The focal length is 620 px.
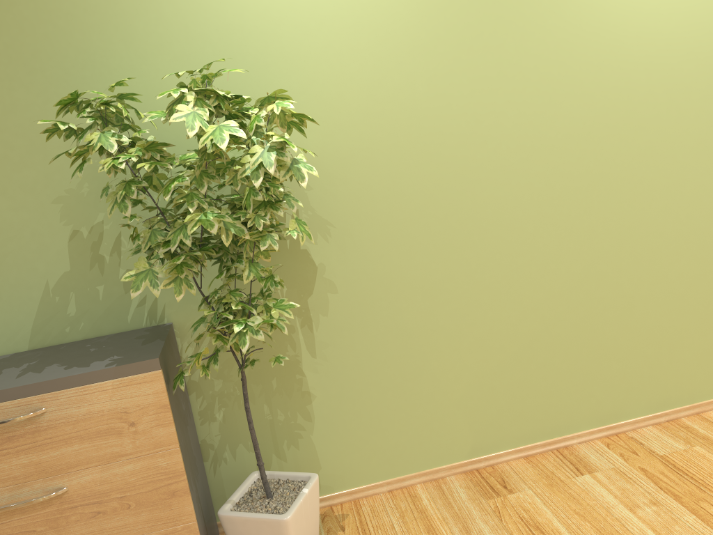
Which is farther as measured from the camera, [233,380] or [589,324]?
[589,324]

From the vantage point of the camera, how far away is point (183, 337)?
2537mm

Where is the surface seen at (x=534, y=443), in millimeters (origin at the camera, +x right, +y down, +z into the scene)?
(847, 837, 2938)

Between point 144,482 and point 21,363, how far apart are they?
64cm

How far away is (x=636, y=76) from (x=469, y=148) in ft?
2.71

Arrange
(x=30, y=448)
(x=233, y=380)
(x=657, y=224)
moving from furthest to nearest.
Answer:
(x=657, y=224) > (x=233, y=380) > (x=30, y=448)

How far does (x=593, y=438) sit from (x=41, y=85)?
9.30 ft

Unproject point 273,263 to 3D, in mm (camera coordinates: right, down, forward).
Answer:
(-342, -16, 2557)

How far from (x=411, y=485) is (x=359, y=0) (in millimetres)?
2108

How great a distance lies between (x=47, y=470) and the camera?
2048 millimetres

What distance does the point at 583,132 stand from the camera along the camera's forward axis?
8.91ft

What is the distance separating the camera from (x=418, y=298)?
2.70 m

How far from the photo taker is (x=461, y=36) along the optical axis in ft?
8.34

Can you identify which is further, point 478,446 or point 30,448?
point 478,446

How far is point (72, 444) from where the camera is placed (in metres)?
2.05

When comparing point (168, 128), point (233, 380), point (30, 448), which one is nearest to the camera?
point (30, 448)

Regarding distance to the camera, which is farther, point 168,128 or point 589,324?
point 589,324

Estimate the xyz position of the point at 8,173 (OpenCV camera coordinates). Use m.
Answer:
(-1.30, -0.35, 2.31)

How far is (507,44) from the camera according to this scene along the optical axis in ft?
8.48

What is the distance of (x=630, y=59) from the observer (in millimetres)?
2700

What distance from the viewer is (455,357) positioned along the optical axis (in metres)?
2.78

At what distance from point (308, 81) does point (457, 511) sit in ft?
6.15

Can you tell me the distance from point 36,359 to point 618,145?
2.55 meters
